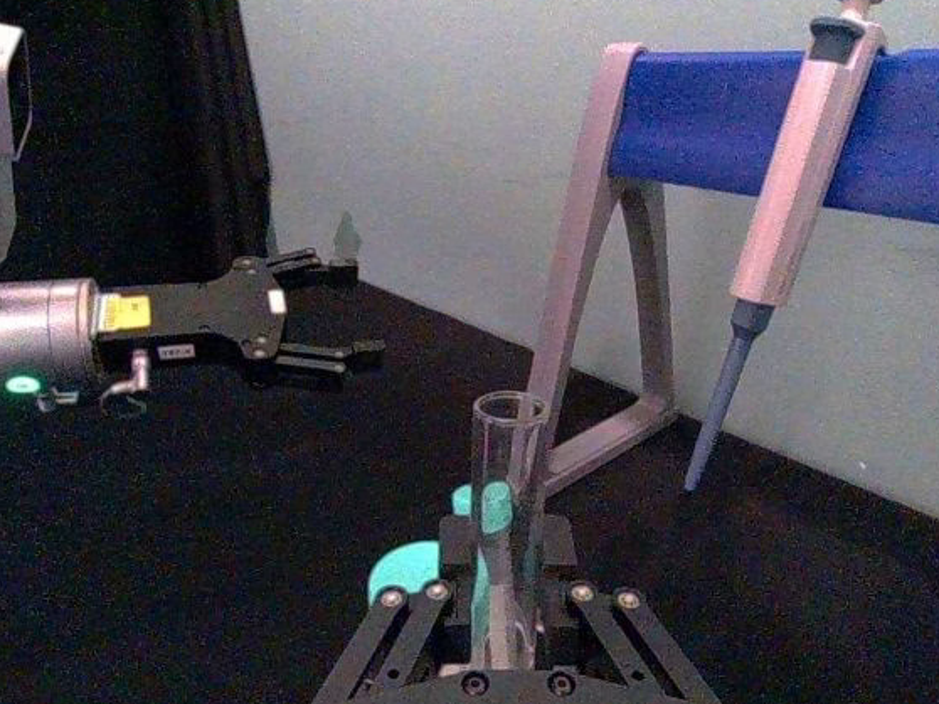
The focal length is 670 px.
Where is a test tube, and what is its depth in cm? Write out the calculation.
Location: (498, 618)
Opposite edges: (471, 529), (540, 532)
Size in pixels = √((540 − 471)² + (532 − 529)²) = 69 px
Real size ≈ 1.5 cm
Depth = focal length × real size / size in pixels = 670 × 1.5 / 69 = 14.6 cm
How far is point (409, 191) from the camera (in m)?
0.74
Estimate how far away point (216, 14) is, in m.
0.89
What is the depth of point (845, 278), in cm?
41.9
